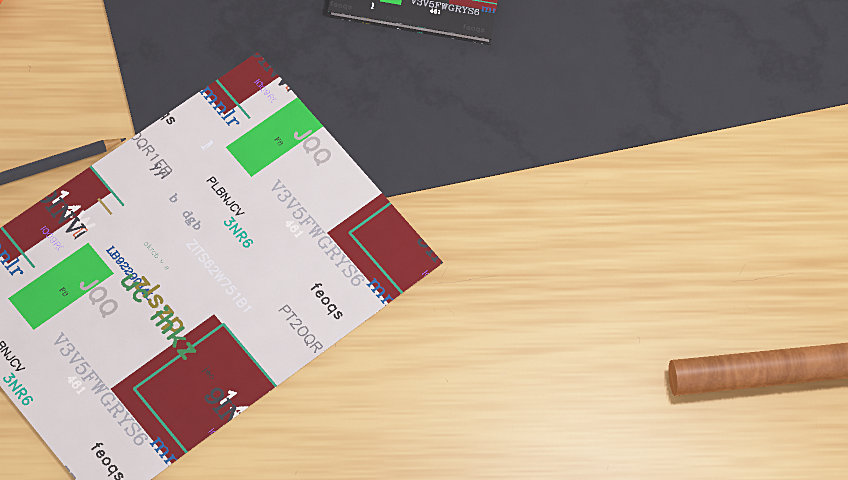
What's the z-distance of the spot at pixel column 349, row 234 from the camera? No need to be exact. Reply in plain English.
Maybe 6 feet.
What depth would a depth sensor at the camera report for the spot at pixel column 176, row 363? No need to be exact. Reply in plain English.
Maybe 6 feet.
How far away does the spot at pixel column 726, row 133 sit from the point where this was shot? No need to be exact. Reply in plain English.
Maybe 6 feet.
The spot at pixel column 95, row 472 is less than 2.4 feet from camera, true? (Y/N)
N
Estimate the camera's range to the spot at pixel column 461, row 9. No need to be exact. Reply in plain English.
It's roughly 6 feet from the lens.
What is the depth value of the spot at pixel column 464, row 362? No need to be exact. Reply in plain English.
6 feet or so.
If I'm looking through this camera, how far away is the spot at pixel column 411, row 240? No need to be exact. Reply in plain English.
6 feet from the camera.
